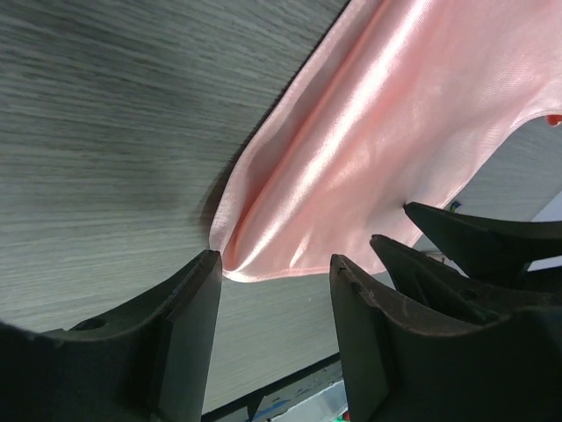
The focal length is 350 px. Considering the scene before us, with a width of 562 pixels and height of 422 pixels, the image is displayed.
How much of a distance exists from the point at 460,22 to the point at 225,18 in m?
0.132

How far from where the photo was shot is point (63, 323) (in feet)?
0.534

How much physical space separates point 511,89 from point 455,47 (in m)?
0.097

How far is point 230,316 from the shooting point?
9.92 inches

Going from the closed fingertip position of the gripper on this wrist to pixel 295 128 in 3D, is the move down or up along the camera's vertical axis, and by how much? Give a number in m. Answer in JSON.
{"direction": "up", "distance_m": 0.058}

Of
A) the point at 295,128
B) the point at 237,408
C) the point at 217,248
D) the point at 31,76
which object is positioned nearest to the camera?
the point at 31,76

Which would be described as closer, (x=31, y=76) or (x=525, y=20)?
(x=31, y=76)

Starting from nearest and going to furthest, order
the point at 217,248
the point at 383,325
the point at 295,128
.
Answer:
the point at 383,325
the point at 295,128
the point at 217,248

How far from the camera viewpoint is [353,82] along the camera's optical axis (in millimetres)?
155

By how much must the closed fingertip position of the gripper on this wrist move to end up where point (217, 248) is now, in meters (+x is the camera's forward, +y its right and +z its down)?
(0.036, -0.031, 0.001)

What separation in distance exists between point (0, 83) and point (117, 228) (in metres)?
0.067

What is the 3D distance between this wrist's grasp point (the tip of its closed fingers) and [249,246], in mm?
43

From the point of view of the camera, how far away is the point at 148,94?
0.114 metres

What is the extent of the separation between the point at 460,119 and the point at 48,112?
0.794ft

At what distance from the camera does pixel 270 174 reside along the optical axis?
0.172 meters

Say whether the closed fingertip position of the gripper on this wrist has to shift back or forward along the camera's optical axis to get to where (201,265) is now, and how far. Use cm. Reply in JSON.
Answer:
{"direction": "back", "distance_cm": 2.8}

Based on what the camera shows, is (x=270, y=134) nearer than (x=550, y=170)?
Yes

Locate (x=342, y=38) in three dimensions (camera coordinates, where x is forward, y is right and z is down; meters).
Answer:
(0.141, 0.025, -0.072)

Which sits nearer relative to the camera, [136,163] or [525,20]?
[136,163]

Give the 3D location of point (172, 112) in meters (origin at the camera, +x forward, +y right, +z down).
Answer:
(0.123, -0.039, -0.036)

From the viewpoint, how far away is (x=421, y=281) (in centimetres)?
23.6

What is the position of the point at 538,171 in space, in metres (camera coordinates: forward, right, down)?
(0.474, 0.357, -0.057)

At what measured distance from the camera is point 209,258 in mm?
130

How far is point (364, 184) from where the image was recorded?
0.228m

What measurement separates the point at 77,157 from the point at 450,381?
0.122 meters

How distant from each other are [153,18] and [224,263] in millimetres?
125

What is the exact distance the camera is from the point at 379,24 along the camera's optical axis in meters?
0.143
